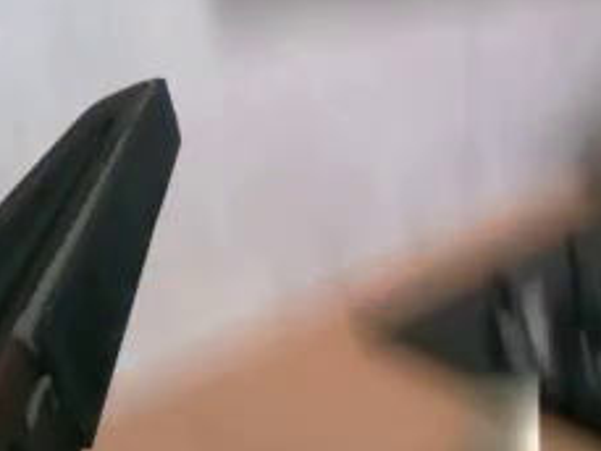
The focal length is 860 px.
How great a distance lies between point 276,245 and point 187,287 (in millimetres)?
95

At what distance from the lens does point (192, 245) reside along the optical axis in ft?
2.644

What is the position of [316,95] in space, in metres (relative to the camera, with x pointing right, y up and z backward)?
(0.018, 0.131, -0.864)

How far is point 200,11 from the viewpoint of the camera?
2.485ft

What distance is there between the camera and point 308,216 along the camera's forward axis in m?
0.850

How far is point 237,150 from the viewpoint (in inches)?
31.79

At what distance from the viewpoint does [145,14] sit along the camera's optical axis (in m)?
0.729

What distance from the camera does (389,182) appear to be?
2.750ft

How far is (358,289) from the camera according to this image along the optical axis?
84.1 cm

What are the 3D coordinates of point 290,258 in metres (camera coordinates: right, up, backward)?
(-0.007, -0.031, -0.864)

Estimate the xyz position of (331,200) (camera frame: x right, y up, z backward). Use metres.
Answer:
(0.034, 0.025, -0.845)

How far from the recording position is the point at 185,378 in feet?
2.693

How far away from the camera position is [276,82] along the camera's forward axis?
0.842 metres
